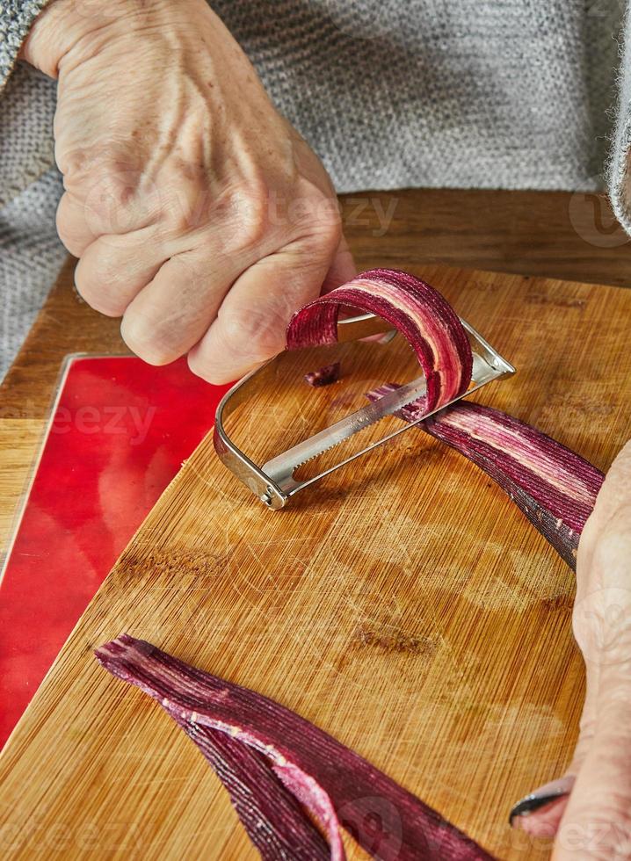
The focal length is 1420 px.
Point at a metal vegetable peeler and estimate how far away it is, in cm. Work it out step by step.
Pixel: (308, 448)
Endpoints: (219, 456), (482, 337)
Size in the image = √((482 − 219)² + (456 − 337)²) = 289 px
Actual size ≈ 7.2 cm
Depth = focal length × actual size ÷ size in the image = 1420 × 7.2 ÷ 289 = 35.4 cm
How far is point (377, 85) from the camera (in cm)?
43.8
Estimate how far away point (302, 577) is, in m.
0.319
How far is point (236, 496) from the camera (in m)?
0.338
